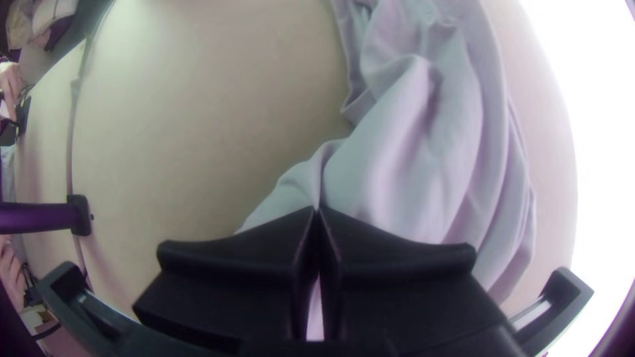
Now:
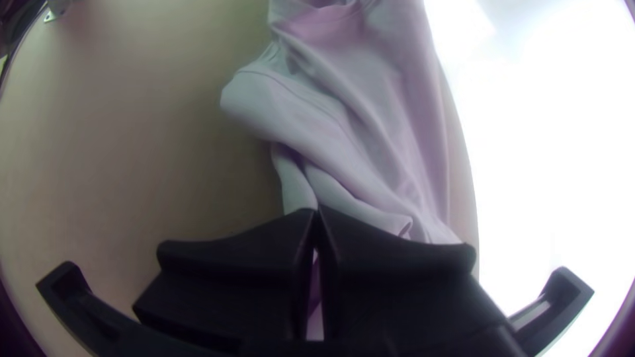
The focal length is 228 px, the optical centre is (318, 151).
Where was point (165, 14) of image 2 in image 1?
out of view
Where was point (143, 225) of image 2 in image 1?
[328, 126]
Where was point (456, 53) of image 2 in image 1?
out of view
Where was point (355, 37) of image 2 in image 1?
out of view
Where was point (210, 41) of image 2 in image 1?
out of view
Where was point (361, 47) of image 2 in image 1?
out of view
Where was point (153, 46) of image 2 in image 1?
out of view
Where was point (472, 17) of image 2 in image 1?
out of view
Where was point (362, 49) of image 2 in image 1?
out of view
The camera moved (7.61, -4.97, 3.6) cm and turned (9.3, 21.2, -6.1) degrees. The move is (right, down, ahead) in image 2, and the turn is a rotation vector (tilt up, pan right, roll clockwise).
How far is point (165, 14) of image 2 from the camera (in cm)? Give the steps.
In image 1: out of view, so can't triangulate
Estimated depth ≈ 17.2 cm
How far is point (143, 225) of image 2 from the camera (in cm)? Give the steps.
In image 1: (328, 126)
Lens distortion: too large to triangulate
Estimated depth ≈ 12.6 cm
